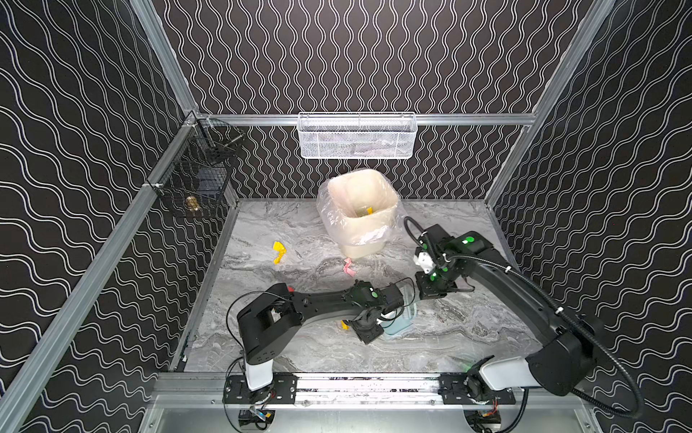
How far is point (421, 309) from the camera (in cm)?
91.3
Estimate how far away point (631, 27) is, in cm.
63.8
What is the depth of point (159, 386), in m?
0.775
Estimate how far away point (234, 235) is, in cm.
110.0
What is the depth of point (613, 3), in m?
0.688
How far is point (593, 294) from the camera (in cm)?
71.8
